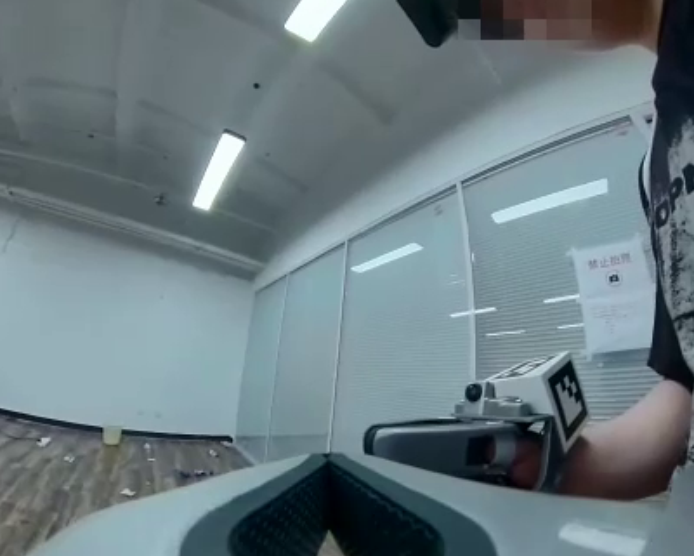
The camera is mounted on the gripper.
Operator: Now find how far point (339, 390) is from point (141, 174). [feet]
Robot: The Euclidean distance from point (141, 174) to point (339, 390) measures 13.2 feet.
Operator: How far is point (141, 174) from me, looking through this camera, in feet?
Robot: The distance from the camera to point (141, 174) is 10.4 feet.
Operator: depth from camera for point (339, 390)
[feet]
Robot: The image puts point (339, 390) at a depth of 6.2 feet.
